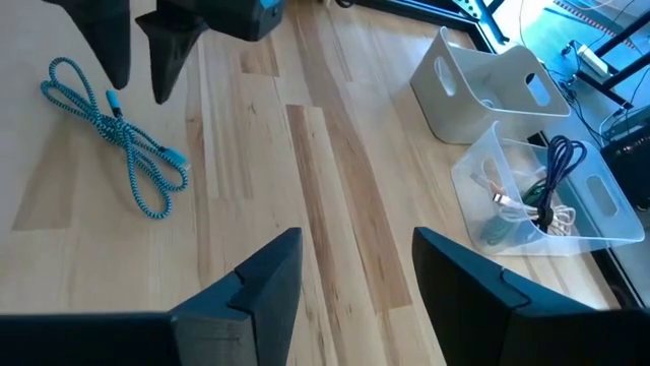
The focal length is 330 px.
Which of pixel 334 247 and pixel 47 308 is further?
pixel 334 247

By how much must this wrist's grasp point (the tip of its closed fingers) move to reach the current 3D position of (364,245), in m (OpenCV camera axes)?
(0.021, 0.042, 0.210)

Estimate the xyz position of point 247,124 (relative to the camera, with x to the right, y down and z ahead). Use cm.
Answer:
(-8.5, -5.9, 33.3)

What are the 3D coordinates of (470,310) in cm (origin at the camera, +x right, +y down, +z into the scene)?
(3.0, 2.7, 7.1)

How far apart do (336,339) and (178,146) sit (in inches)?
8.43

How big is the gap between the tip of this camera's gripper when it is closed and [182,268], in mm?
191

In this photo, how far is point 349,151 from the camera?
1.215ft

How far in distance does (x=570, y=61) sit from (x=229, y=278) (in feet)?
12.56

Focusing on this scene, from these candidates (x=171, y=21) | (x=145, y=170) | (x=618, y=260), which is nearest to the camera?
(x=171, y=21)

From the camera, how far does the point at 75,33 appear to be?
1.006ft

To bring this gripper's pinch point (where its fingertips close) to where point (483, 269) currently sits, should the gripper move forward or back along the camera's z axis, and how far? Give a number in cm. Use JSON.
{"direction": "back", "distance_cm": 3.6}

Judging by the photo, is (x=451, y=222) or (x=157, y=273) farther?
(x=451, y=222)

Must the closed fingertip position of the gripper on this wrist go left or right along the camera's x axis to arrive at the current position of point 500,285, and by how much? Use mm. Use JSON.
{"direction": "right", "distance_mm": 24}

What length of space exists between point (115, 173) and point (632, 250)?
2.074 ft

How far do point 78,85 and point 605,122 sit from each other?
3550 millimetres

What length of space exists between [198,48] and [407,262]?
12.46 inches

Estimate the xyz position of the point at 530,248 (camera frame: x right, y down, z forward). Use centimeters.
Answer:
(22.0, 7.2, 36.1)

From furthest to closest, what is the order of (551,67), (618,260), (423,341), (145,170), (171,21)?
(551,67) > (618,260) > (423,341) > (145,170) > (171,21)

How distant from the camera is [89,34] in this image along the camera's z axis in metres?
0.21

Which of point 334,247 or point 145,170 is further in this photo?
point 334,247

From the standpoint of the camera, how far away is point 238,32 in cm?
18.4

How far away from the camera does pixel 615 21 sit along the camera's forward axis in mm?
3123

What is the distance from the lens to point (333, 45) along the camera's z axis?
0.45m

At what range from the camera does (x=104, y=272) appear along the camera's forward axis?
0.23m

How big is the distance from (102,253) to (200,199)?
0.258 feet

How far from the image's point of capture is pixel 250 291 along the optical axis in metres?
0.07

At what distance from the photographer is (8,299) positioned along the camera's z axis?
0.20m
